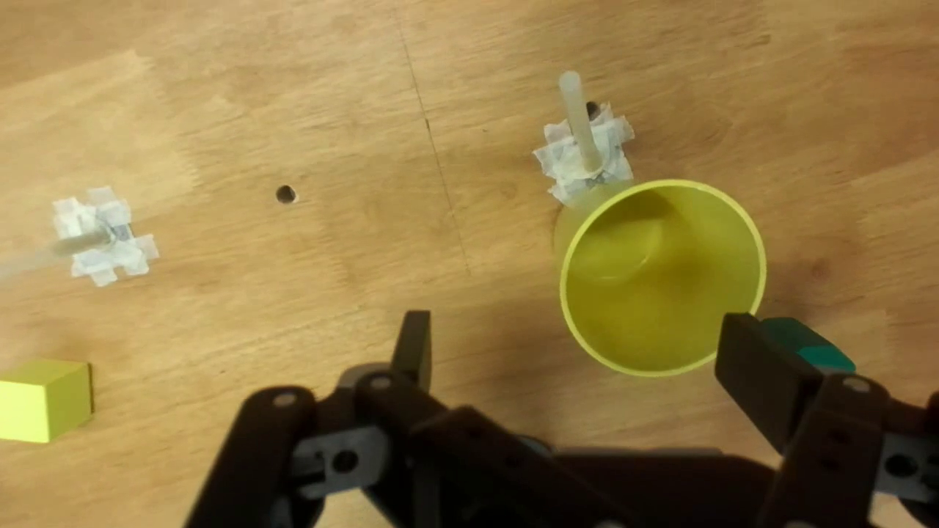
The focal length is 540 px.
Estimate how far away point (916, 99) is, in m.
0.259
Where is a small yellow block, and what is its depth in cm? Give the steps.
Position in the image: (47, 386)
Edges: (45, 359), (45, 441)
Size in the image = 441 - 359 = 82 px
Real size: about 4.3 cm
Distance from the camera = focal length * real size / size in the image = 540 * 4.3 / 82 = 28.3 cm
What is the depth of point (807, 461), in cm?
8.4
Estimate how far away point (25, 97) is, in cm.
25.8
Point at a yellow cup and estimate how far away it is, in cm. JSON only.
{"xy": [660, 254], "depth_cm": 27.1}
